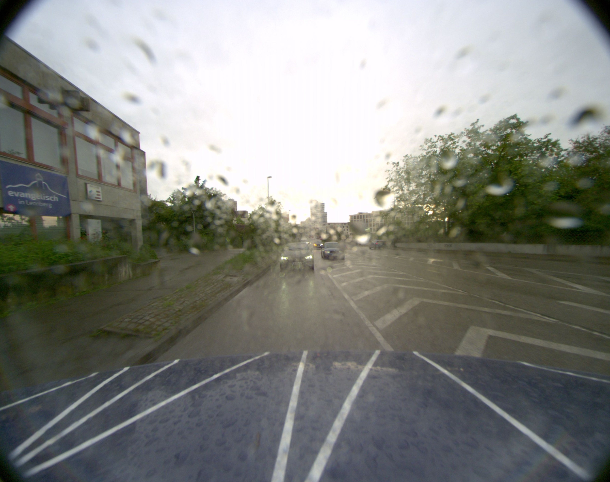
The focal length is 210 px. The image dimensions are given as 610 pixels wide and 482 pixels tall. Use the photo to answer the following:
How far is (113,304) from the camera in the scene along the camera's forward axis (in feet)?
17.5

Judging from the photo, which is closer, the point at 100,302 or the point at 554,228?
the point at 100,302

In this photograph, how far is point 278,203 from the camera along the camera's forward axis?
67430mm

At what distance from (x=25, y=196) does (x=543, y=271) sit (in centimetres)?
1962

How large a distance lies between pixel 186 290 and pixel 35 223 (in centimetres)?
596

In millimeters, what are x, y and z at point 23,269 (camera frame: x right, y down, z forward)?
(-6224, 566, 4710)

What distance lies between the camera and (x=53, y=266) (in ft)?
17.2

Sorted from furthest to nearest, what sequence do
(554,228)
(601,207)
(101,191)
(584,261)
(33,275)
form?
(554,228)
(601,207)
(584,261)
(101,191)
(33,275)

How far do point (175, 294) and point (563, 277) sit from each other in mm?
13711

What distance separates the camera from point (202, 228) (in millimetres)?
21887

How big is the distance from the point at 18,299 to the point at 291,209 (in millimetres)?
56413

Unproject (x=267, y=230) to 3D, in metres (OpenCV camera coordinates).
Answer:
(-3.61, -1.23, 20.03)

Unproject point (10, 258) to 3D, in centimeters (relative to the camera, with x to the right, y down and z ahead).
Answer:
(-661, 34, 479)

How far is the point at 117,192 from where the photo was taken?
1052 centimetres

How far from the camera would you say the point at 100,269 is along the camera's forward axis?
20.8ft

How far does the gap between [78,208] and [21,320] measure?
20.0 ft

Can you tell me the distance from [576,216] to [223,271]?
40993 mm

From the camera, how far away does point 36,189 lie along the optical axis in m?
6.95

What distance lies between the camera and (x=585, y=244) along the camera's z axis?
1368 cm

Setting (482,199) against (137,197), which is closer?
(137,197)

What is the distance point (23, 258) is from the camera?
5.04 m

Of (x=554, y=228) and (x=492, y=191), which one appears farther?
(x=492, y=191)

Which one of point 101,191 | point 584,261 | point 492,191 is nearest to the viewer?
point 101,191
